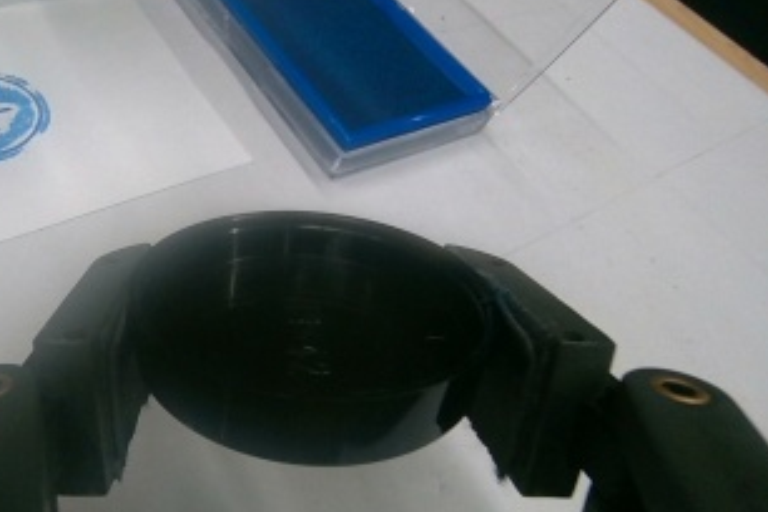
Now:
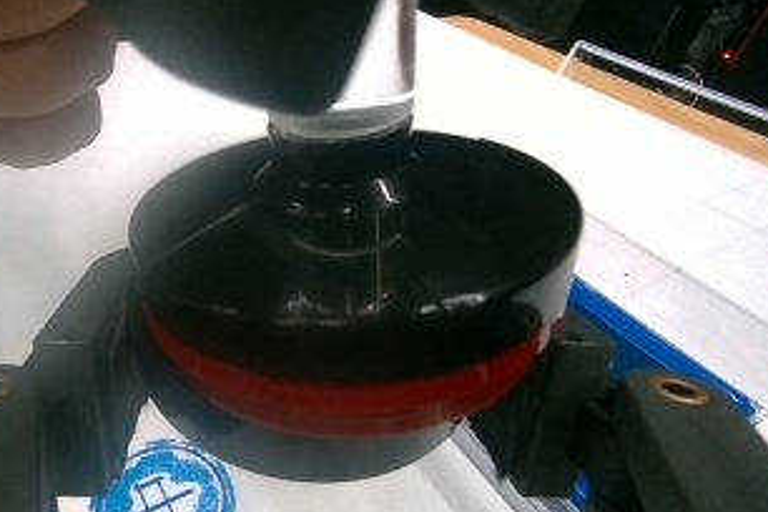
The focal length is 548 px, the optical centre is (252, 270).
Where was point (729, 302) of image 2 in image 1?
[515, 46]
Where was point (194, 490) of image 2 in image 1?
[12, 109]
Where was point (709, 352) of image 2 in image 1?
[483, 75]
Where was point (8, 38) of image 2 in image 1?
out of view
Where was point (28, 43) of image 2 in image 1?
out of view
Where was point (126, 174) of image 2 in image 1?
out of view
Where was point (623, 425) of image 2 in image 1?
on the gripper
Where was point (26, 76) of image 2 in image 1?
out of view
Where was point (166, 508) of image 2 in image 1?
out of view
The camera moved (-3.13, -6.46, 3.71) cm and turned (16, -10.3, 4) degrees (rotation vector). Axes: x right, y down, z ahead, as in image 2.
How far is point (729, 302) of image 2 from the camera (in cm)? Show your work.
Same point in image 1: (515, 46)
Lens distortion: small
With the camera's turn undone = (515, 46) rotated by (-16, 10.3, -4) degrees = (609, 175)
Parallax in y = 175 - 302 = -127 px
Pixels from centre = 175 - 270 = -95 px
Depth = (focal length * move down - pixels from centre * move ahead) / parallax = (548 * (-6.46) - (-95) * 3.71) / (-127) = (-3540.08 - (-352.45)) / (-127) = -3187.63 / (-127) = 25.1 cm
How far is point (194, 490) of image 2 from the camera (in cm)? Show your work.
Same point in image 1: (12, 109)
Lens distortion: small
With the camera's turn undone = (12, 109) rotated by (-16, 10.3, -4) degrees = (124, 283)
Parallax in y = 283 - 490 = -207 px
Pixels from centre = 283 - 270 = 13 px
Depth = (focal length * move down - pixels from centre * move ahead) / parallax = (548 * (-6.46) - 13 * 3.71) / (-207) = (-3540.08 - 48.23) / (-207) = -3588.31 / (-207) = 17.3 cm
